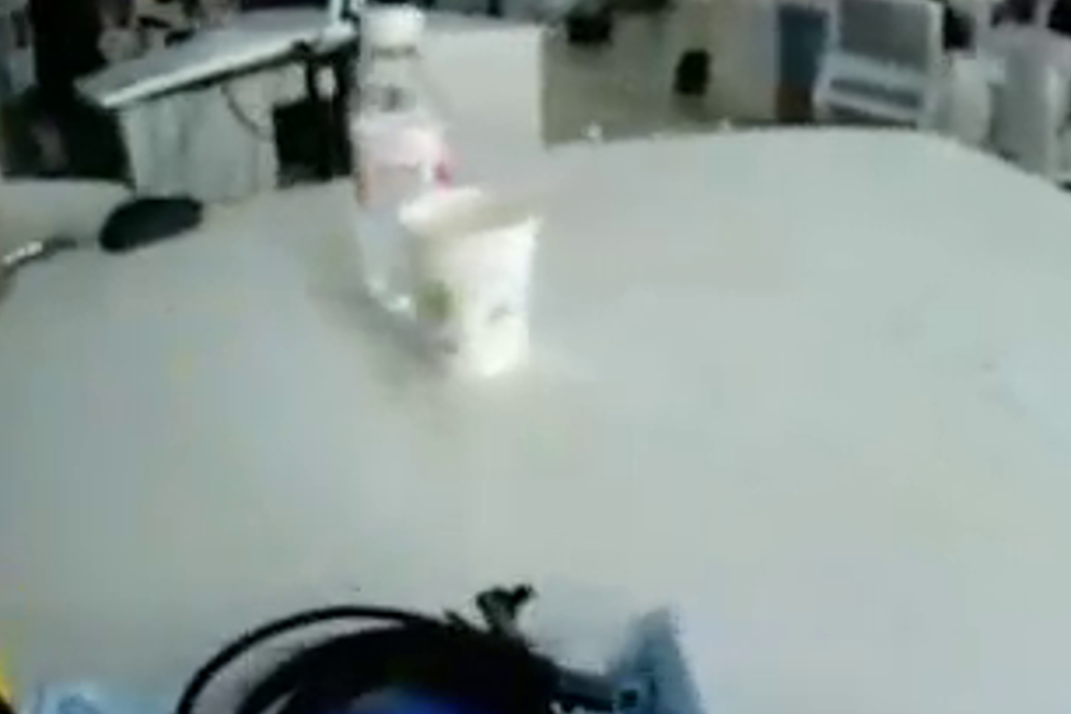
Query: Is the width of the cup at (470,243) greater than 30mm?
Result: Yes.
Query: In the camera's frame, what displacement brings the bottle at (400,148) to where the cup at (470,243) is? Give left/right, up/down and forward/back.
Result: 44mm to the right; 71mm down; 46mm back.
